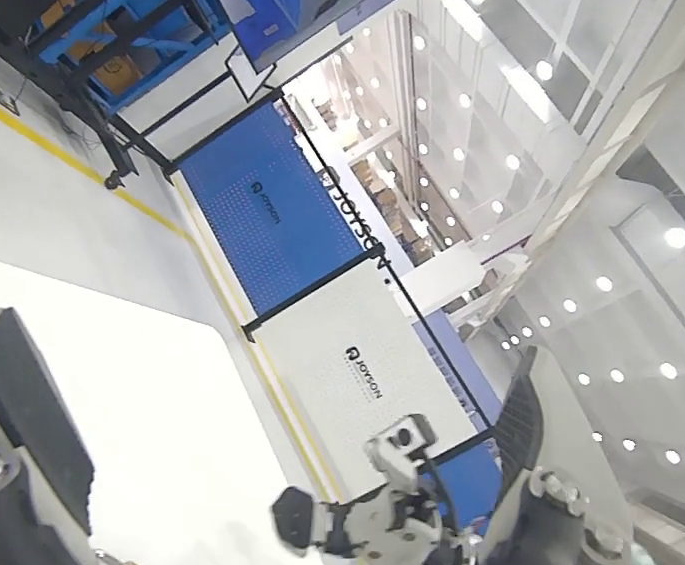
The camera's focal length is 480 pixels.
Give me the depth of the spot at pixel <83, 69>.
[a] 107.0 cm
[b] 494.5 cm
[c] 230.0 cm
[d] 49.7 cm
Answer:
[c]
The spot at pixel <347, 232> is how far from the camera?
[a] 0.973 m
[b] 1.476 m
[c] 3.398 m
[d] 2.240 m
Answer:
[c]
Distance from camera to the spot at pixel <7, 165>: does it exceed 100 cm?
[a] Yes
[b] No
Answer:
[a]
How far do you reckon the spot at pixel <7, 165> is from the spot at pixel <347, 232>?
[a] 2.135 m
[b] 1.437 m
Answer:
[a]
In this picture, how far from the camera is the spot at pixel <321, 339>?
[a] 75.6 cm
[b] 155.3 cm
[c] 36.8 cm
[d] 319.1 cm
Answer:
[d]
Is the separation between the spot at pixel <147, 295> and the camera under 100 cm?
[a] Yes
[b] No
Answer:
[b]
